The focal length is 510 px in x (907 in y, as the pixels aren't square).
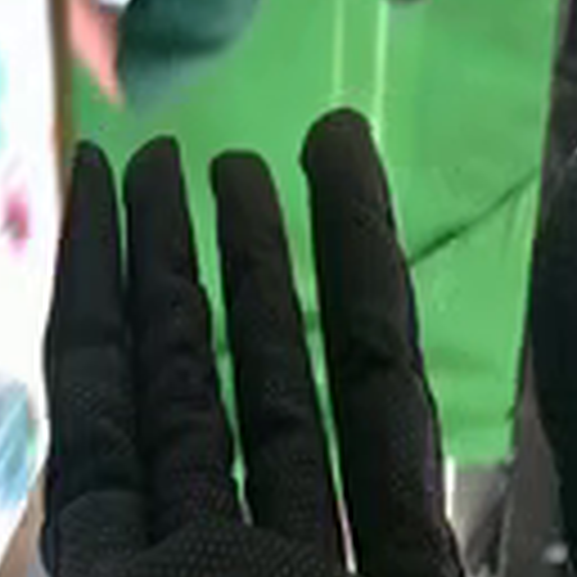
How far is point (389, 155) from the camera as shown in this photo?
144.7 centimetres

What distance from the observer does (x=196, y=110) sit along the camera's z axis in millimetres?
1391

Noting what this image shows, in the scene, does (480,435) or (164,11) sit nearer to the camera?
(164,11)

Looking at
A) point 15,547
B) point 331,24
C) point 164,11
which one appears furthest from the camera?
point 331,24

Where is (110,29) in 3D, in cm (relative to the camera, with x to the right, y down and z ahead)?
(-31.2, -25.5, 87.1)

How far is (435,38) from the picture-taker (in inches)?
55.96

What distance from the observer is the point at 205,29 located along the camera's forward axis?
0.88 m

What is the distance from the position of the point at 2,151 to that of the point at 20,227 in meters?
0.04

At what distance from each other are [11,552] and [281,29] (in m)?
1.16

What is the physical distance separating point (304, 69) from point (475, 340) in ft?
2.20

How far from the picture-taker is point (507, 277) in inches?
59.68

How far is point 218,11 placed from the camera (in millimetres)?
878

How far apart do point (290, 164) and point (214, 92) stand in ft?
0.78

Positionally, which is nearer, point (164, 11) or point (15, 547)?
point (15, 547)

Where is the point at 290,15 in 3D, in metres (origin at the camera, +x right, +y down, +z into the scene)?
(0.002, -0.407, 1.366)

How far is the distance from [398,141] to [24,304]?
1220 mm

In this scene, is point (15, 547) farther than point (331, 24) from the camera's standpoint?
No

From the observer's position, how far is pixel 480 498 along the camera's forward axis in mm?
3144

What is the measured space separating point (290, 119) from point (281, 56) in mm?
98

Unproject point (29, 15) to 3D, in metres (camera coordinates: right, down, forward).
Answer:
(-0.193, -0.114, 0.365)

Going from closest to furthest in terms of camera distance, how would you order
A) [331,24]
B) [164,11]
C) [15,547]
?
[15,547] < [164,11] < [331,24]

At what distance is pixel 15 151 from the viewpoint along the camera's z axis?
34.3cm

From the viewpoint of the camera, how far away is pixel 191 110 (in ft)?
4.57
